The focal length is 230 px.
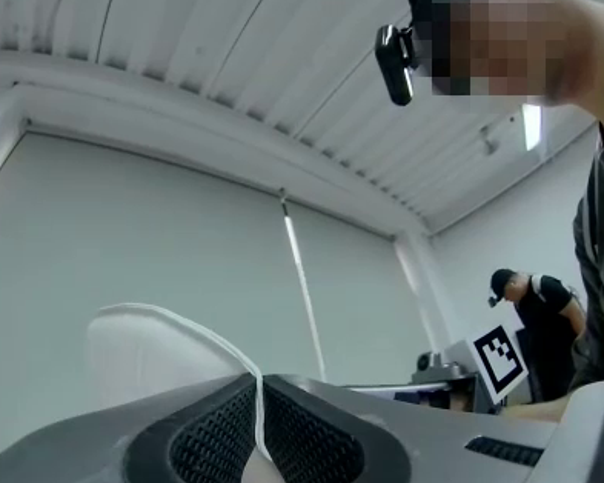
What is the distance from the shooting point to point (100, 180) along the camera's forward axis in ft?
2.809

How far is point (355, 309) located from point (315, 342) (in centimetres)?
51.4

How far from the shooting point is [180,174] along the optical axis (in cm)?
122.5

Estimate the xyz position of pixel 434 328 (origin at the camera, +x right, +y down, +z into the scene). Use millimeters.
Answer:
(1425, 876, 2290)

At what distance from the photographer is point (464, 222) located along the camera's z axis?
3095 millimetres

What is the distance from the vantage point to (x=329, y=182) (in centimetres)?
192.8

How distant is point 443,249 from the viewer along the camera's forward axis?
321.3 centimetres

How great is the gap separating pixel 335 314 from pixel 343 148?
1375mm

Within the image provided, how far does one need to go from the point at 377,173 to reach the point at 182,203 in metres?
1.907

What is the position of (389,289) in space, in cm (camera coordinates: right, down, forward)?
(82.9, 44.0, 215.8)

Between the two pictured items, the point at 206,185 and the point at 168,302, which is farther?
the point at 206,185

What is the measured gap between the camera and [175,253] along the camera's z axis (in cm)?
95.5

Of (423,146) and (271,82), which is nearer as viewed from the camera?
(271,82)

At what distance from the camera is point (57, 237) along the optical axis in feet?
1.987

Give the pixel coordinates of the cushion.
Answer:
(148, 353)

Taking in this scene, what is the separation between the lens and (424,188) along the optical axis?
2.719 m

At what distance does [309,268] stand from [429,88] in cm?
170.0

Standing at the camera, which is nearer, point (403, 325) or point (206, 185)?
point (206, 185)
